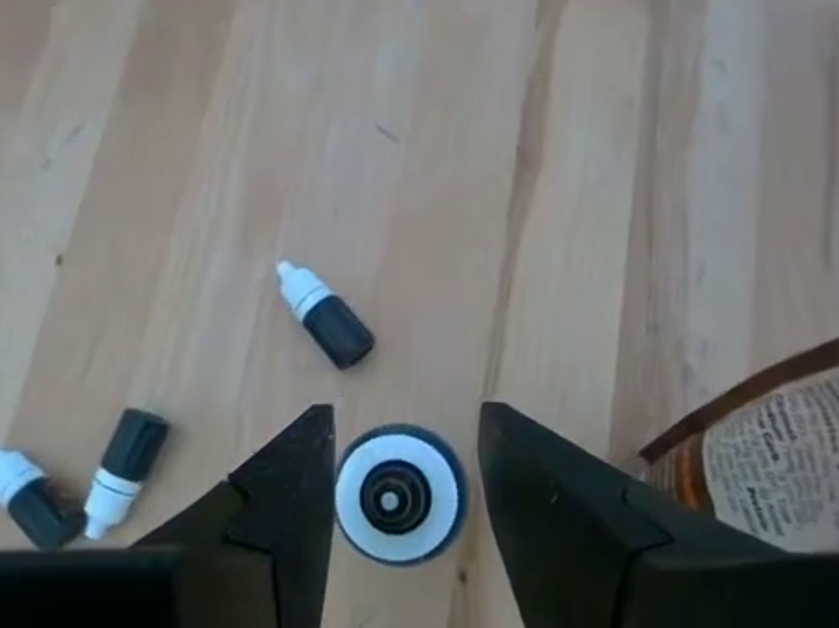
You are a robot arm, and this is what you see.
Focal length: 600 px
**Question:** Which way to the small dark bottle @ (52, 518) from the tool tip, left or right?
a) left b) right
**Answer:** a)

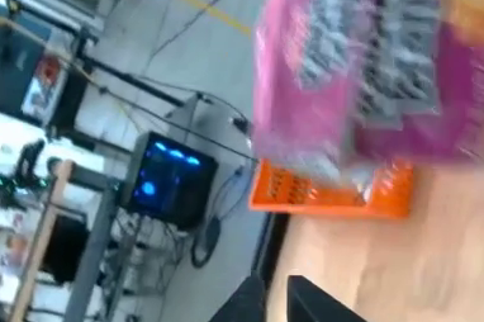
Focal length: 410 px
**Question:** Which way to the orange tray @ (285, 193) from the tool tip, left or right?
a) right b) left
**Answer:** a)

